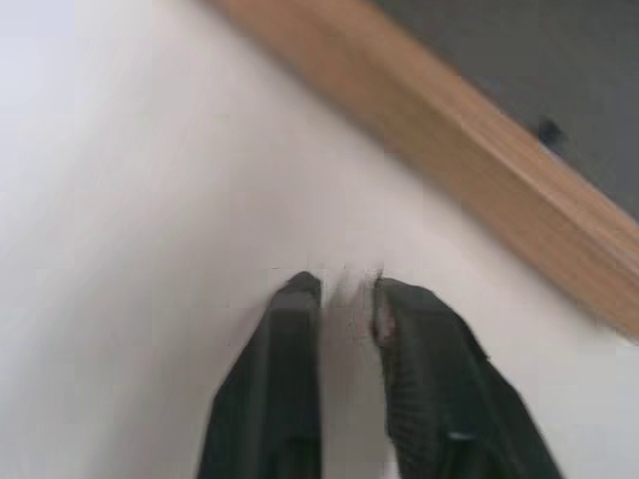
1. The spot at pixel [466, 363] — depth, in mm? Roughly is fine.
About 70 mm.
2. Please tell me the depth of the spot at pixel [162, 332] as seen from the camera. Report lengths in mm. Roughly is fine.
About 97 mm.
3. Give the 3D distance separating the spot at pixel [100, 303] and the spot at pixel [162, 332]. Report lengths in mm. Roughly is fine.
About 15 mm.
4. How far away does the spot at pixel [576, 328] sit from the point where this was shot, in mm? Roughly is fine.
About 114 mm.
5. Farther one, the spot at pixel [100, 303] or the spot at pixel [224, 52]?
The spot at pixel [224, 52].
